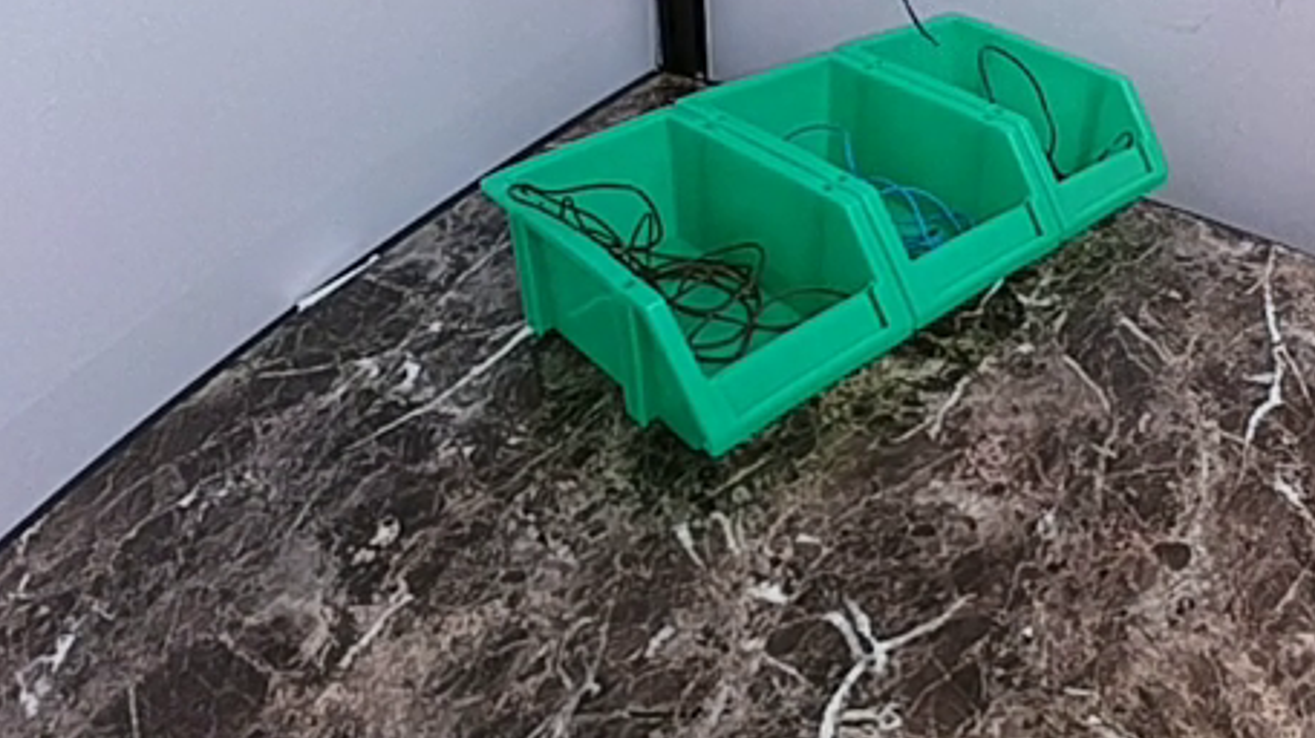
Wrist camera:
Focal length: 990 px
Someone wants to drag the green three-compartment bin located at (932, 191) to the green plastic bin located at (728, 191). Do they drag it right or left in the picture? Left.
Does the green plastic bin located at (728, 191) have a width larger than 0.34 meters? No.
